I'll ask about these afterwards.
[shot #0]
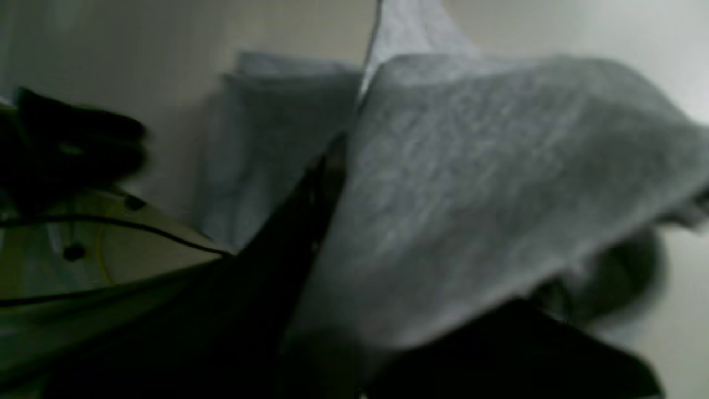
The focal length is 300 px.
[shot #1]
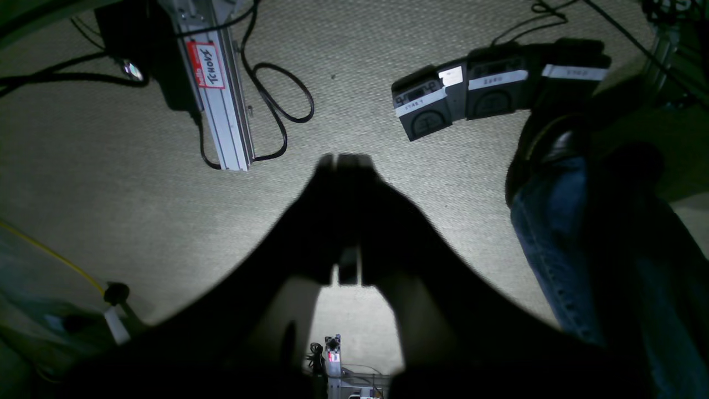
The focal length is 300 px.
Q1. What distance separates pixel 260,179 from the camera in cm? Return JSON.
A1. {"estimate_cm": 83.7}

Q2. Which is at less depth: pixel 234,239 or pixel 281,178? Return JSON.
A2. {"estimate": "pixel 281,178"}

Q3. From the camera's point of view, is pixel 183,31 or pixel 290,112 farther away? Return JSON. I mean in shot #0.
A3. {"estimate": "pixel 183,31"}

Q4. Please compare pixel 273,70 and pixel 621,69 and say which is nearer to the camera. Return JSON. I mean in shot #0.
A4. {"estimate": "pixel 621,69"}

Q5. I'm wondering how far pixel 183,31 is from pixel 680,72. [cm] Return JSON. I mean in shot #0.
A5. {"estimate_cm": 36.6}

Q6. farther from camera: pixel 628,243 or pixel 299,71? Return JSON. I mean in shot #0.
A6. {"estimate": "pixel 299,71"}

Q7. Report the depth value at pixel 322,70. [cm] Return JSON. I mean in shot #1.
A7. {"estimate_cm": 64.6}

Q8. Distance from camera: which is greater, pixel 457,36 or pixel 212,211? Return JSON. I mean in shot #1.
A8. {"estimate": "pixel 212,211"}

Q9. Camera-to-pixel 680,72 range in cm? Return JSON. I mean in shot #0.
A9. {"estimate_cm": 18.7}

